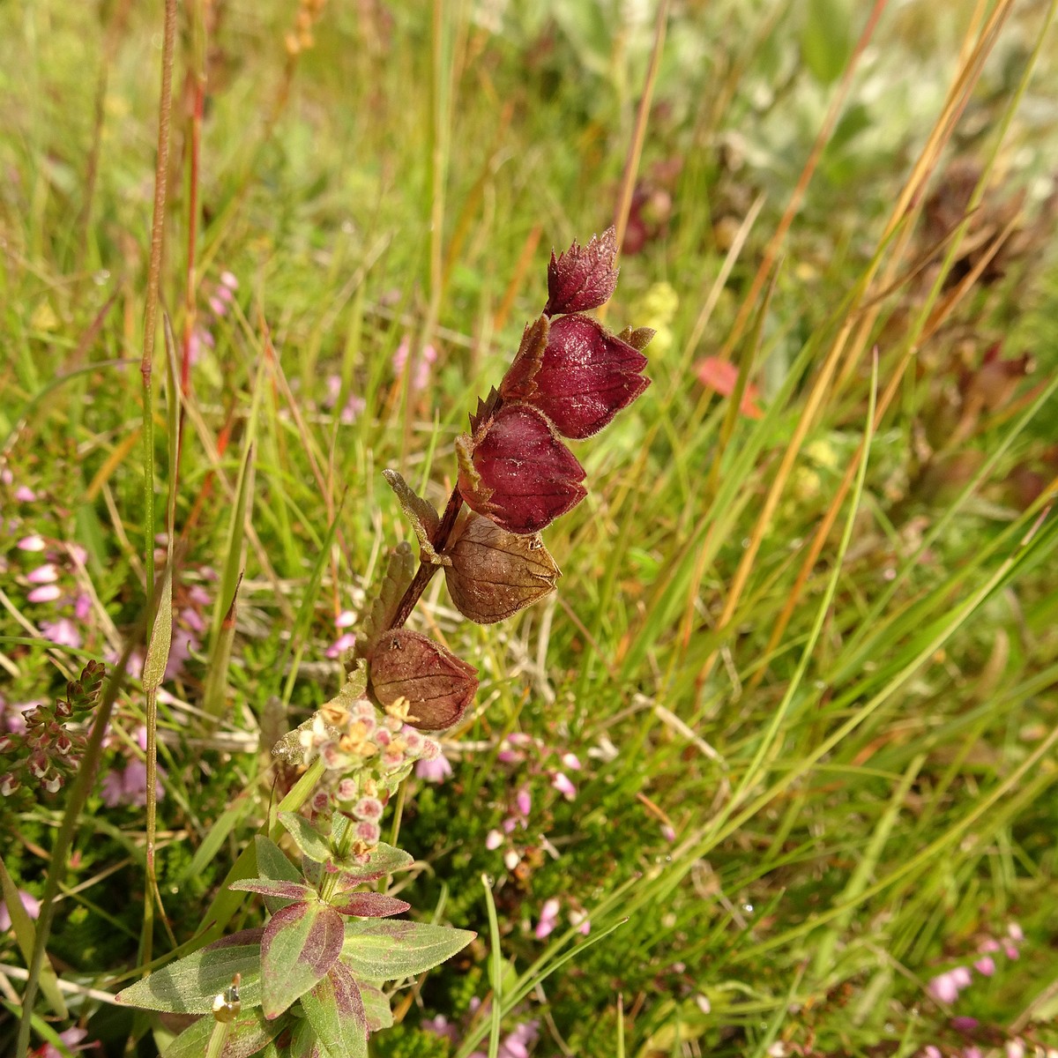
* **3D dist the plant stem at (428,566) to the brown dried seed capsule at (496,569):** 8 millimetres
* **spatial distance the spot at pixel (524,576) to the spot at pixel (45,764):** 65 millimetres
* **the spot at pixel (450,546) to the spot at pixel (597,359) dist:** 28 millimetres
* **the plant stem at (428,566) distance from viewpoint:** 148 millimetres
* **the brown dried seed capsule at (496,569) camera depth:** 146 millimetres
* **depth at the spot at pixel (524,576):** 146 millimetres
